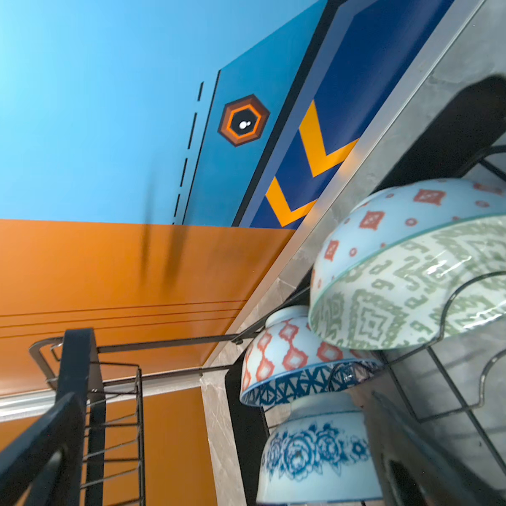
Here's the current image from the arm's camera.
How much lateral travel brings the tool tip in line with the floral bowl at pixel (318,466)?
[A] left by 5.7 centimetres
[B] right by 5.7 centimetres
[B] right by 5.7 centimetres
what is distance of the floral bowl at pixel (318,466) to the camera
[A] 32.2 centimetres
[B] 62.6 centimetres
[C] 16.6 centimetres
[D] 8.6 centimetres
[C] 16.6 centimetres
Vertically, in the gripper's view, how far is the floral bowl at pixel (318,466) from the jaws' center line?
[A] down by 9.6 centimetres
[B] up by 9.6 centimetres
[A] down by 9.6 centimetres
